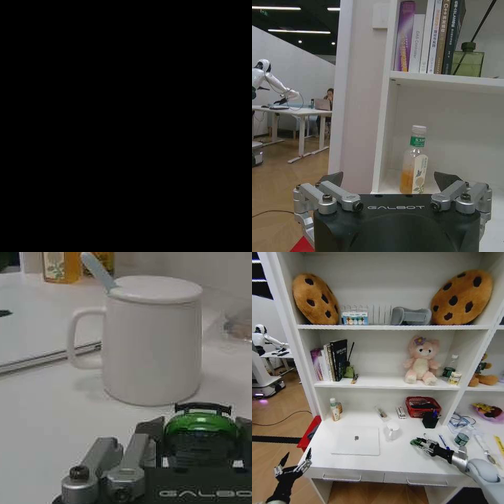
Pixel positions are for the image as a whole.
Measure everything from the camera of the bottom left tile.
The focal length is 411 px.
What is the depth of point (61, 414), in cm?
33.2
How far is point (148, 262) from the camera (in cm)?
91.0
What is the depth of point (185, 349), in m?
0.35
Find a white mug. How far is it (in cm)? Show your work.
Position in the image: (152, 341)
Edge pixels: (67, 340), (202, 340)
Apparent size = 202 - 67 = 135 px
Real size ≈ 11.6 cm
Distance from the camera = focal length · real size / apparent size = 411 · 11.6 / 135 = 35.3 cm
